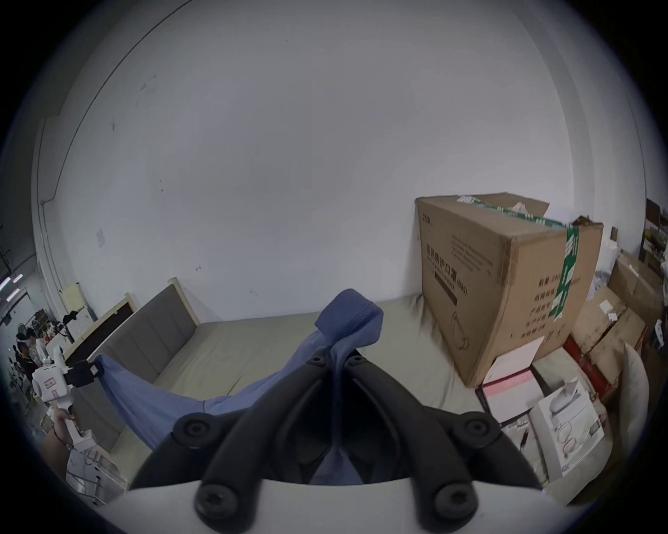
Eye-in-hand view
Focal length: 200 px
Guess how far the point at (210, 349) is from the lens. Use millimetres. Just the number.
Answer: 901
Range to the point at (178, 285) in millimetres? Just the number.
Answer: 1073
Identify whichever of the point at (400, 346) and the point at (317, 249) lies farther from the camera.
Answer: point at (317, 249)
